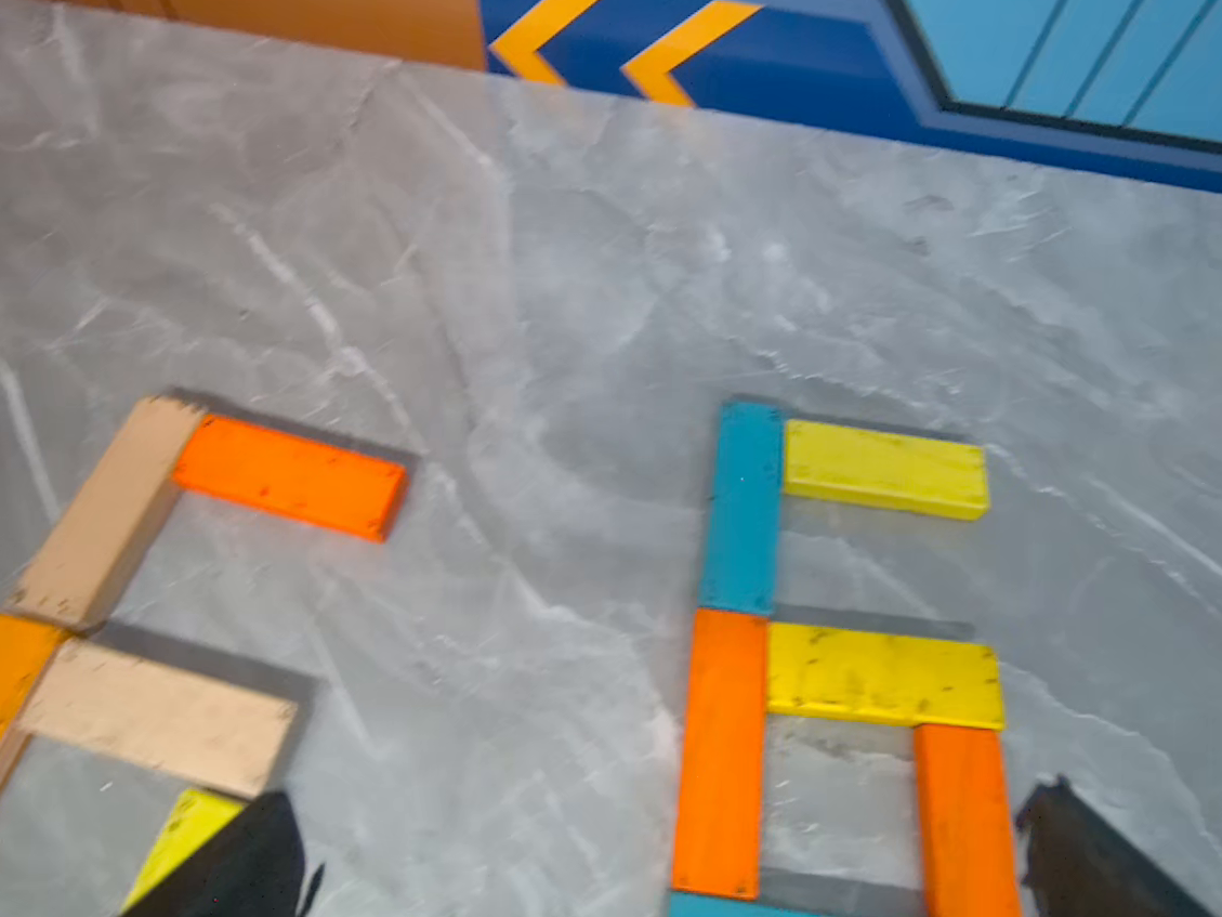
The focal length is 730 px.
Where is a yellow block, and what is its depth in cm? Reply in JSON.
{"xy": [836, 672], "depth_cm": 28.0}
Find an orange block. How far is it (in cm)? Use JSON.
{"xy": [251, 466], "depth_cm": 30.1}
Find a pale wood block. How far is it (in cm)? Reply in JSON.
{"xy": [179, 722], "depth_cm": 25.5}
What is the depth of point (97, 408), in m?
0.322
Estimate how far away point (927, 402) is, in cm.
35.8
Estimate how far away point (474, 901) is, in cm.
25.0
